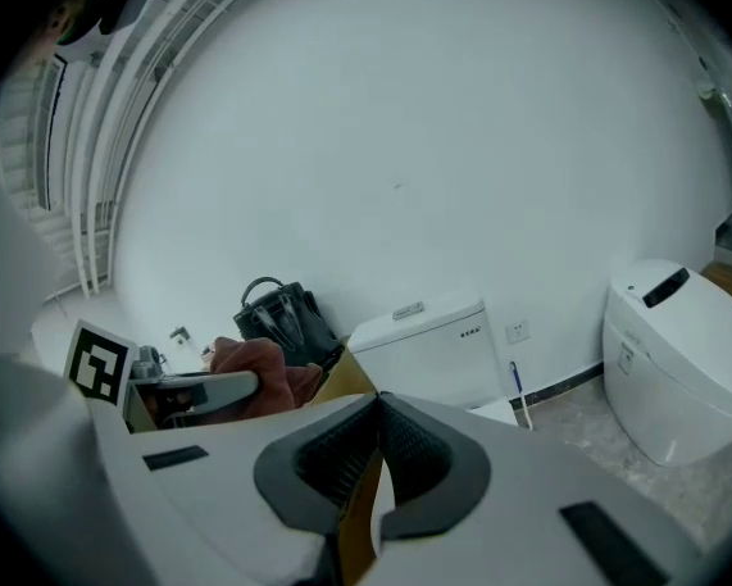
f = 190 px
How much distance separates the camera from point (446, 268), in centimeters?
approximately 56.4 cm
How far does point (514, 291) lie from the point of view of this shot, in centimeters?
approximately 52.3 cm
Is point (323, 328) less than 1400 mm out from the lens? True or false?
true
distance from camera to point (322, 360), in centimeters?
approximately 59.0 cm
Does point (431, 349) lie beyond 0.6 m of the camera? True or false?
false
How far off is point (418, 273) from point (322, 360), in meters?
approximately 0.411 m
